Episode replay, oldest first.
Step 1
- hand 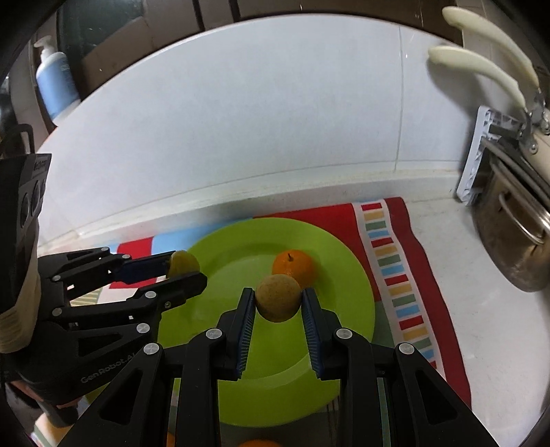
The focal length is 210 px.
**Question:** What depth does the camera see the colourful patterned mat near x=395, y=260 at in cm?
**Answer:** Approximately 20.8 cm.

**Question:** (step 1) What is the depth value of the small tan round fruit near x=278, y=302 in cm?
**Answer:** Approximately 10.9 cm.

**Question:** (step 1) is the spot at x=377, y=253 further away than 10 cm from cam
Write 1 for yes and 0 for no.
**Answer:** 1

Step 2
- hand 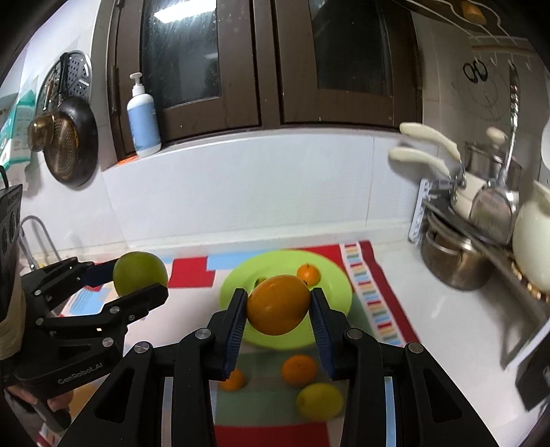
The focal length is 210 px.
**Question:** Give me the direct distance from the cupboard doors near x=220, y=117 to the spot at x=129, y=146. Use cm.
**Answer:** That's roughly 23.6 cm.

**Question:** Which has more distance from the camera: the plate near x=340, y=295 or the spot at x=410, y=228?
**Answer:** Farther: the spot at x=410, y=228

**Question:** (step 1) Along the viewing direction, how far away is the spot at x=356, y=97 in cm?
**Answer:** It's about 18.3 cm away.

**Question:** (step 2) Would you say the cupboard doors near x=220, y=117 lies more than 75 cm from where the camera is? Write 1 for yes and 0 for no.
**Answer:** 0

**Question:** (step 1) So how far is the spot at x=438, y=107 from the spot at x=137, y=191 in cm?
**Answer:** Approximately 42.9 cm.

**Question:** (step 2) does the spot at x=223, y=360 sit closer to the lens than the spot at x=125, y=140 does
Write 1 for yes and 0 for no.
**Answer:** 1

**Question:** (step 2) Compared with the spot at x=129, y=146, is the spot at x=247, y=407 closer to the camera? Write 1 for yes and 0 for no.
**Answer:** 1

